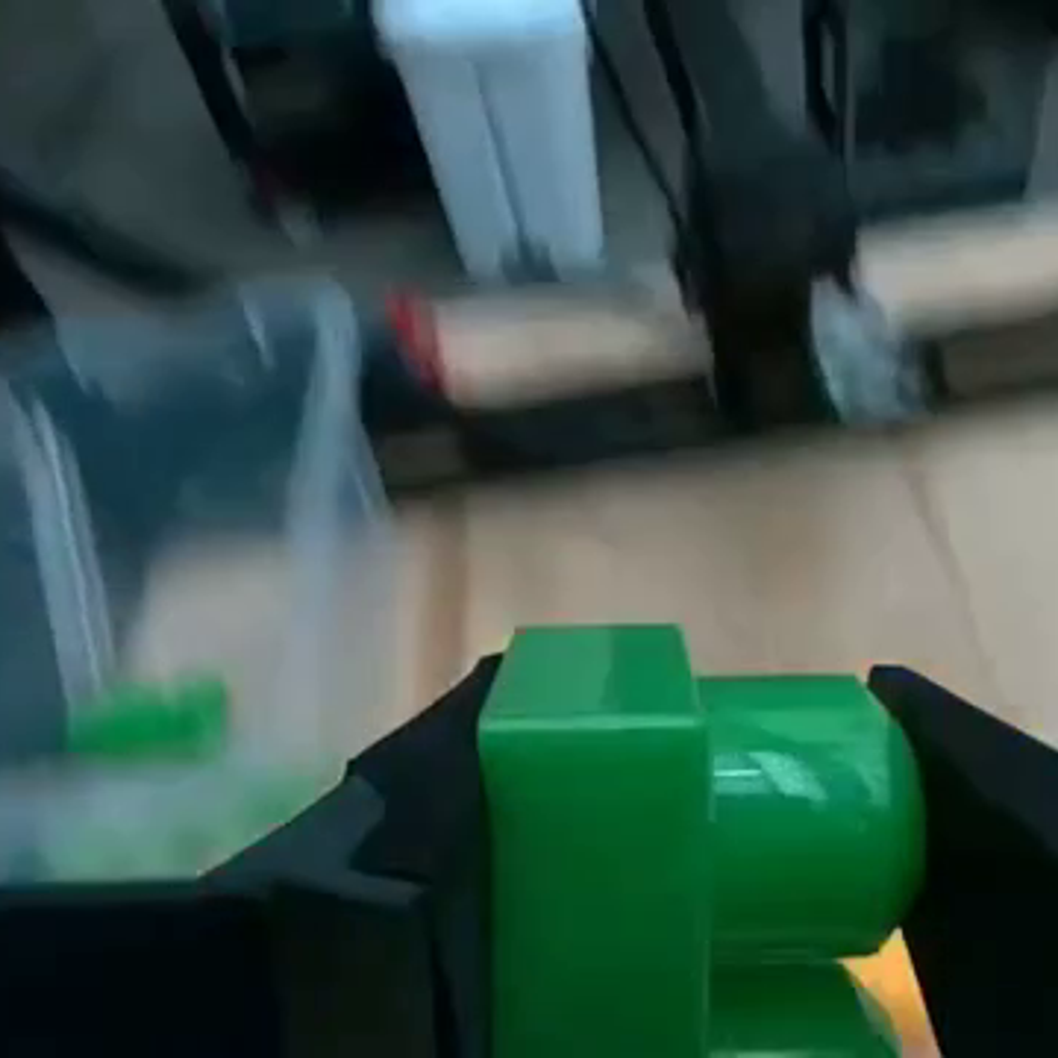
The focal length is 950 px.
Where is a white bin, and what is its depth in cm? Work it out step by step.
Position in the image: (486, 54)
Edges: (425, 140), (592, 127)
Size in the image = √((592 − 425)² + (140 − 127)²) = 168 px
Physical size ≈ 36.7 cm
Distance = focal length × physical size / size in the image = 950 × 36.7 / 168 = 207.5 cm
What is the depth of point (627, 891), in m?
0.073
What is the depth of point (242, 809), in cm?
27.7
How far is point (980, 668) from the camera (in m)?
0.421
